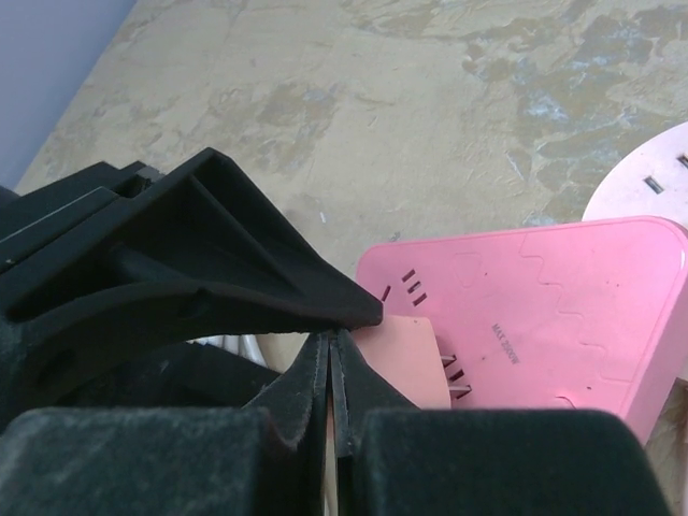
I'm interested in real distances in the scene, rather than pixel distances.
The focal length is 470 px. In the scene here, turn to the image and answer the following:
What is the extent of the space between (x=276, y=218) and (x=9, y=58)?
54.0 cm

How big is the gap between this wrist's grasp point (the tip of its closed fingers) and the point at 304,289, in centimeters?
2.3

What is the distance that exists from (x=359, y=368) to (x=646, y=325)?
3.34 inches

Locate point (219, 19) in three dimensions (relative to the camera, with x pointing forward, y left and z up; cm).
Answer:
(46.5, 12.5, 23.8)

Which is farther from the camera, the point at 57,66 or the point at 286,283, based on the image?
the point at 57,66

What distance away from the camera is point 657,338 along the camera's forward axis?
0.129m

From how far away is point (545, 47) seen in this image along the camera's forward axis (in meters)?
0.272

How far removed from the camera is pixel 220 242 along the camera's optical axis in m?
0.131

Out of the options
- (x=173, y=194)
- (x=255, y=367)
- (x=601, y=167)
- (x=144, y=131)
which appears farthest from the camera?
(x=144, y=131)

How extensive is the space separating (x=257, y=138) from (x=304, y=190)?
7.8 cm

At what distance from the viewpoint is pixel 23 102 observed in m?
0.523

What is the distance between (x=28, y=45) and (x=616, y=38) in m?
0.584

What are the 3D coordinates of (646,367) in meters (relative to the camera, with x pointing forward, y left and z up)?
(0.128, -0.083, -0.030)

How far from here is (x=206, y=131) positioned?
388mm

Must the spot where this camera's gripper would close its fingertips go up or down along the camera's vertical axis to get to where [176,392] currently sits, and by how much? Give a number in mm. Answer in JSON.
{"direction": "down", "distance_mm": 20}

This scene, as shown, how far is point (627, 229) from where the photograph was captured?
142 millimetres

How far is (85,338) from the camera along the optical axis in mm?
87

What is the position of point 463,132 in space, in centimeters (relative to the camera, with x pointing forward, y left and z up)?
(27.1, -6.9, 7.2)

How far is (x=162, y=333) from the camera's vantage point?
104 millimetres

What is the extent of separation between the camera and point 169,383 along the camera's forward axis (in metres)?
0.164

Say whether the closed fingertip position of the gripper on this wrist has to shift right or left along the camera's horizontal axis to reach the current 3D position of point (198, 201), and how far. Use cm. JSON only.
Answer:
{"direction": "left", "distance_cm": 3.6}

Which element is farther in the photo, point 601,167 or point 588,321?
point 601,167

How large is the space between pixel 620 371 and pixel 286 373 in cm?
9.5

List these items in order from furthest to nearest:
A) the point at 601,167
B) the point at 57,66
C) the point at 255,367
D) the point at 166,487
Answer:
the point at 57,66 > the point at 601,167 > the point at 255,367 > the point at 166,487

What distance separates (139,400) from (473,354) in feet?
0.376

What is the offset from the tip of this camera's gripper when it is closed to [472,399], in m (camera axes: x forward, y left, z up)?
(0.010, -0.048, -0.020)

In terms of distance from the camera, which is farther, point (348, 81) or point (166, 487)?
point (348, 81)
